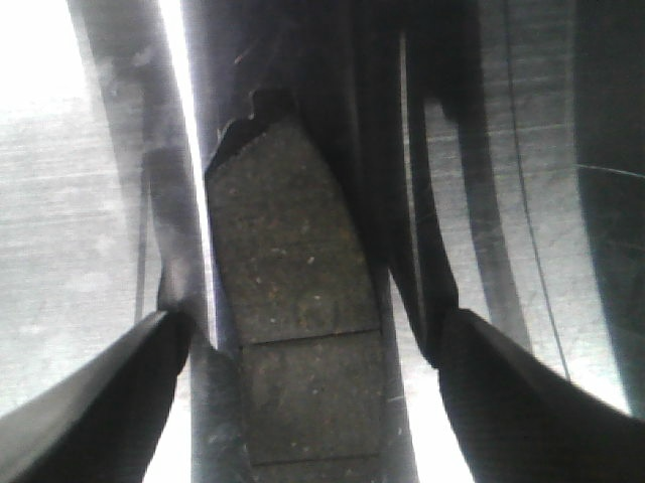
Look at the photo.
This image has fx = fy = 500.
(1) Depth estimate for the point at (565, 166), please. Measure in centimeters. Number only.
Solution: 12.2
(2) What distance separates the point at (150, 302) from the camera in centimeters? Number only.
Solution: 12.5
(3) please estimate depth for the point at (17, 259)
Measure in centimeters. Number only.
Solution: 12.2
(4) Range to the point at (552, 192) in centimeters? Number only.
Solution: 12.3
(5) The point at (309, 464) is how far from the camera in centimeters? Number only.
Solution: 12.3
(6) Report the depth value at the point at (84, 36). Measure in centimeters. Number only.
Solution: 11.3
